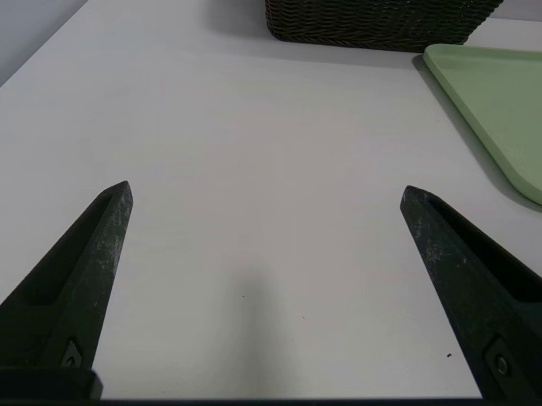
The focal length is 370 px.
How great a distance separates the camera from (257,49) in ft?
1.371

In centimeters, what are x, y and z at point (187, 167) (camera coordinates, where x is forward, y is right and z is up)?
(26.3, -6.1, 2.6)

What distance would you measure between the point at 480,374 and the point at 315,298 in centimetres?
11.6

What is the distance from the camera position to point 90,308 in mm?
80

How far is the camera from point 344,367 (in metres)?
0.176

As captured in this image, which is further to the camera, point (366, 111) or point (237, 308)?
point (366, 111)

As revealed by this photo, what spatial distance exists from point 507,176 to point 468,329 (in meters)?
0.243

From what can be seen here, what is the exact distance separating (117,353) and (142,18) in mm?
432

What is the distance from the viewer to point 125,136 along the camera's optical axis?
0.915 feet

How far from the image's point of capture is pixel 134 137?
0.280 metres

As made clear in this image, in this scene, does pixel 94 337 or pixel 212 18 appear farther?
pixel 212 18

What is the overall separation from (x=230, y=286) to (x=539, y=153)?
0.956 feet

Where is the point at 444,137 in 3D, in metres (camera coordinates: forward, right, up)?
(0.330, 0.149, 0.057)

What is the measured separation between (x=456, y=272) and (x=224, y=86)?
301 mm

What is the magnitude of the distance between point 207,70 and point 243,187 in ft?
0.580

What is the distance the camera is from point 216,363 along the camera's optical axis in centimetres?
16.8

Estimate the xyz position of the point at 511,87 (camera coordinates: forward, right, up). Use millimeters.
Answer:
(412, 256, 124)

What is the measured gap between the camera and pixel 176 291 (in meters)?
0.191

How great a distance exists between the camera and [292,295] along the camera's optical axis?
20.0 centimetres

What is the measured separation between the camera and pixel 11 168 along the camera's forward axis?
24.0 cm

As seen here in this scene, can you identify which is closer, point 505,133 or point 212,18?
point 505,133

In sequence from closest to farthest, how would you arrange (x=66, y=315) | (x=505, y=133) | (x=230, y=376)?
(x=66, y=315) < (x=230, y=376) < (x=505, y=133)

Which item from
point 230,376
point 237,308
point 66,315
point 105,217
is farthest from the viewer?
point 237,308
